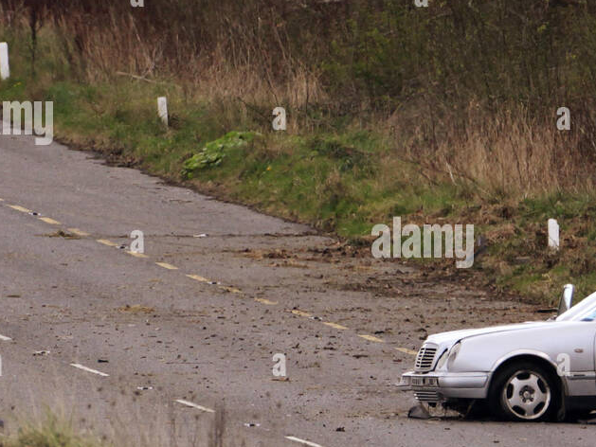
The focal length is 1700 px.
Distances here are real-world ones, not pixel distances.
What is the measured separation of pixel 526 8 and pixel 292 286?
11291 mm

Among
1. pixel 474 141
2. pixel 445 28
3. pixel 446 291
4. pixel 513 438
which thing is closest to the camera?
pixel 513 438

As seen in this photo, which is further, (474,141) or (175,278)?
(474,141)

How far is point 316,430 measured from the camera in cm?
1442

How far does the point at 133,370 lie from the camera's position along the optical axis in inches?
664

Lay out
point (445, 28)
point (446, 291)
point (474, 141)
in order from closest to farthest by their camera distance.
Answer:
point (446, 291) < point (474, 141) < point (445, 28)

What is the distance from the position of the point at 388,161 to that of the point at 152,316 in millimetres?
7970

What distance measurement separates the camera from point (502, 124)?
86.9ft

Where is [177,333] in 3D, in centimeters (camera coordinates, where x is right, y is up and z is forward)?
(-133, -122, 1897)

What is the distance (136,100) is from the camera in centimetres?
3121

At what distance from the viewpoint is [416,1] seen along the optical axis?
105ft

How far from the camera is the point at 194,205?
27063 mm

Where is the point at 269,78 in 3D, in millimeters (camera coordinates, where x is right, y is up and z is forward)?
(-514, 2662, 31462)

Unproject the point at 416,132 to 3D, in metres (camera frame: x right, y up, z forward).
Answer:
(1.96, 1.51, 28.21)

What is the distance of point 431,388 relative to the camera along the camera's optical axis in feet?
49.6

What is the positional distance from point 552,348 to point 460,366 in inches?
32.7

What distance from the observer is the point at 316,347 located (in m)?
18.6

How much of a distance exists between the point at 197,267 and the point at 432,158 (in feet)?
17.2

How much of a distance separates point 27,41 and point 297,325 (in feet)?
53.9

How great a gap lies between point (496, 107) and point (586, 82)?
91.8 inches

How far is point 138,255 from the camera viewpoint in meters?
23.5

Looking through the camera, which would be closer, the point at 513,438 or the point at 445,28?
the point at 513,438

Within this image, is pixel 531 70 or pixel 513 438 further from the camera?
pixel 531 70
